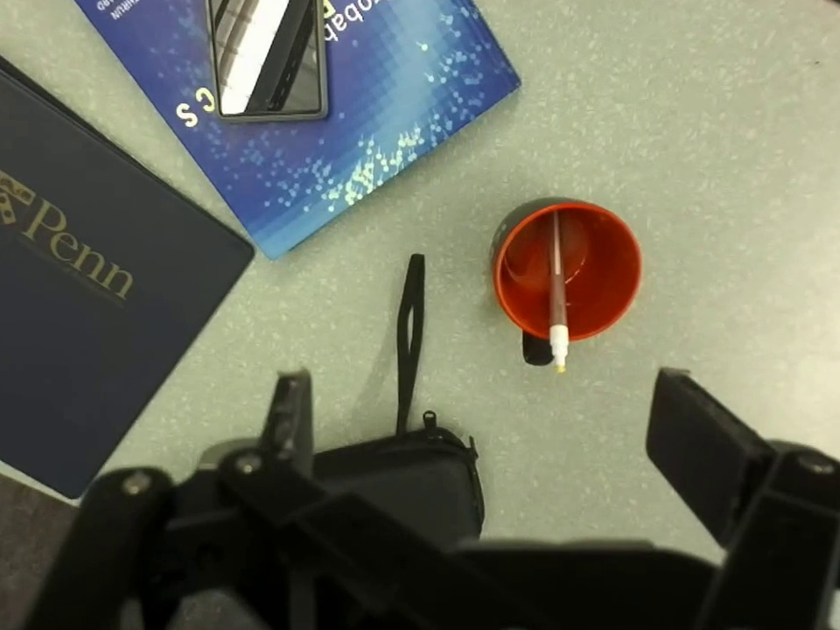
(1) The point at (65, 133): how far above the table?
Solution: 17 millimeters
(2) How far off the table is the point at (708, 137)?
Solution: 0 millimeters
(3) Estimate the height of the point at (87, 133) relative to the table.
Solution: 16 millimeters
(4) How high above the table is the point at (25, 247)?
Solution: 18 millimeters
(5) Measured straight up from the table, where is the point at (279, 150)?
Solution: 33 millimeters
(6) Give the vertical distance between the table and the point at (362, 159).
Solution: 33 millimeters
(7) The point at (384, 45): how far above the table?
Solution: 33 millimeters
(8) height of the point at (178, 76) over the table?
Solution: 32 millimeters
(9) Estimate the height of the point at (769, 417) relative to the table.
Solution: 0 millimeters
